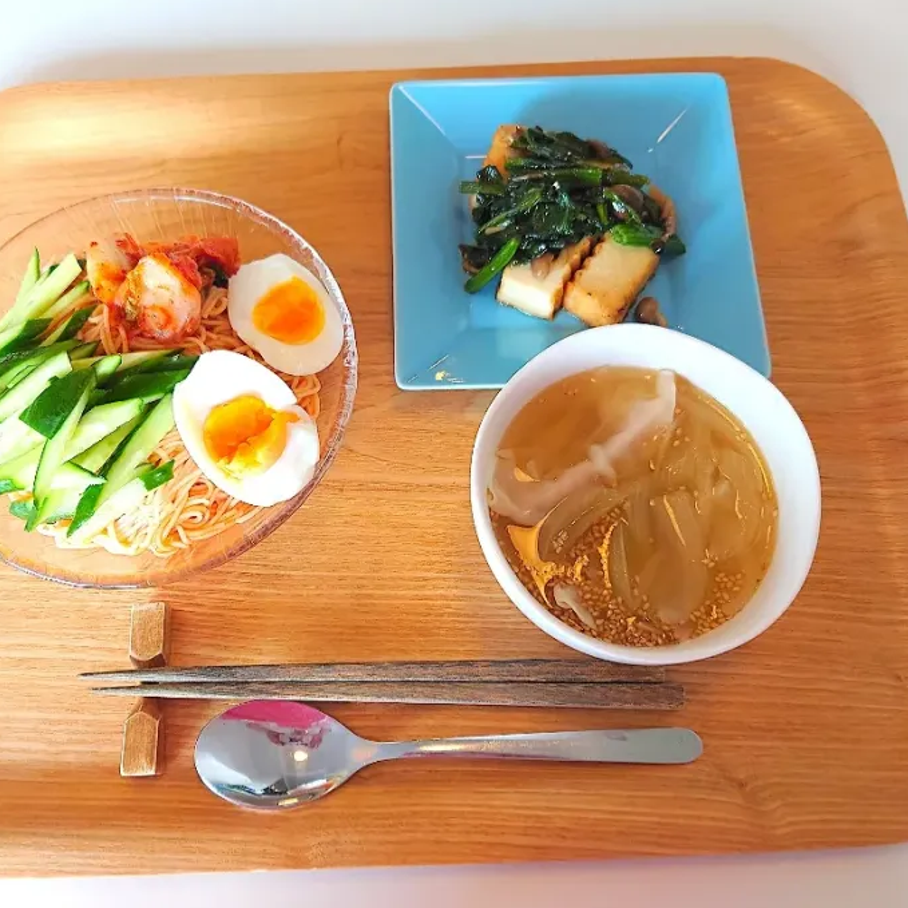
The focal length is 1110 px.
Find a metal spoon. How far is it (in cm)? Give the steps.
Position in the image: (334, 753)
Endpoints: (194, 757), (700, 745)
Span in pixels = √((700 − 194)² + (757 − 745)²) = 506 px
True span ≈ 18.0 cm
Depth = focal length × true span / span in pixels = 1110 × 18.0 / 506 = 39.5 cm
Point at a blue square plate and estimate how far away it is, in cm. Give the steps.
Position in the image: (589, 108)
Endpoints: (396, 242), (741, 186)
Span in pixels = √((741 − 396)² + (242 − 186)²) = 350 px
True span ≈ 15.0 cm
Depth = focal length × true span / span in pixels = 1110 × 15.0 / 350 = 47.6 cm
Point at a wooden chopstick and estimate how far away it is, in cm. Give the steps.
Position in the image: (425, 693)
Endpoints: (92, 689), (682, 697)
Span in pixels = √((682 − 92)² + (697 − 689)²) = 590 px
True span ≈ 21.2 cm
Depth = focal length × true span / span in pixels = 1110 × 21.2 / 590 = 39.9 cm
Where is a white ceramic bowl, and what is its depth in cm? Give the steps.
Position in the image: (741, 404)
Endpoints: (522, 369), (805, 575)
Span in pixels = √((805 − 522)² + (575 − 369)²) = 350 px
True span ≈ 12.2 cm
Depth = focal length × true span / span in pixels = 1110 × 12.2 / 350 = 38.7 cm
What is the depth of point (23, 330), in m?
0.436
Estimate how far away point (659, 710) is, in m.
0.406
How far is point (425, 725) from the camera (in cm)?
40.6
